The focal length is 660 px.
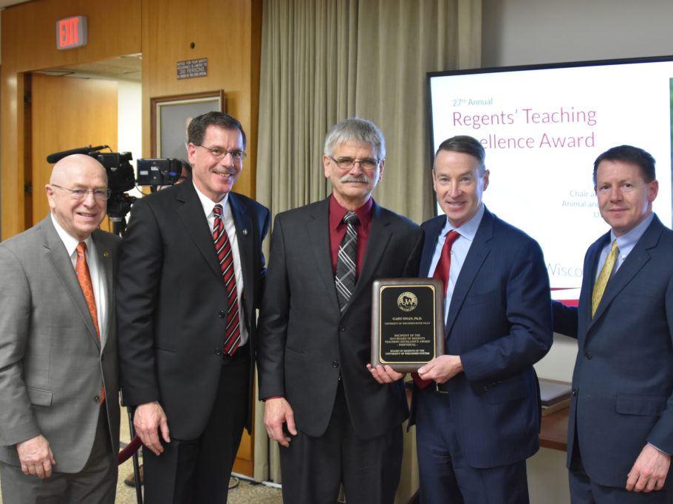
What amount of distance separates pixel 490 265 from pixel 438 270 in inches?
7.6

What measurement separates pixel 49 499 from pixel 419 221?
6.89 ft

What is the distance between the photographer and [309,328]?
218 centimetres

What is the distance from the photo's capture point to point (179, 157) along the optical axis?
4.17 meters

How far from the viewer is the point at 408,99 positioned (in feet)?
11.2

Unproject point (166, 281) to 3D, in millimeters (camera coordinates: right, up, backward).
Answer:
(-568, -99, -2223)

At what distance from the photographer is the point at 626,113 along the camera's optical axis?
2.91 metres

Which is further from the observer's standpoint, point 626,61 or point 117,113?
point 117,113

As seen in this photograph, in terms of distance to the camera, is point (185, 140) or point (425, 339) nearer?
point (425, 339)

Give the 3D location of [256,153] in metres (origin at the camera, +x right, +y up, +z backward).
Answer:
(-0.47, 0.59, -3.95)

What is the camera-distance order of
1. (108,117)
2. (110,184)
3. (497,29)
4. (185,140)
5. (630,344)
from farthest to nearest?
(108,117) > (185,140) > (497,29) > (110,184) > (630,344)

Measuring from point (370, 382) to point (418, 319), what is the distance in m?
0.28

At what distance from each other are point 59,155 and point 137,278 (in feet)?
2.15

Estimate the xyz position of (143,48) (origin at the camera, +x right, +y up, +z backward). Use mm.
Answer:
(-1255, 1327, -4330)

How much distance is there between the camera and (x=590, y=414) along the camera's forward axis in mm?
1923

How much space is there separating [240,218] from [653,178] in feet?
4.50

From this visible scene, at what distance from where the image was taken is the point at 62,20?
4797 mm

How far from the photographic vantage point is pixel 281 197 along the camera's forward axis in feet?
12.6

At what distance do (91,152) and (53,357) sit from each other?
3.25 feet

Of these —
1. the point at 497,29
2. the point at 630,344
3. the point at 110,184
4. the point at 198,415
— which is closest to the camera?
the point at 630,344

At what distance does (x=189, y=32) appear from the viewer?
4105 mm

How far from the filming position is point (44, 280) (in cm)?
207

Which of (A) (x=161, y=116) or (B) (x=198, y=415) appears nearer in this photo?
(B) (x=198, y=415)
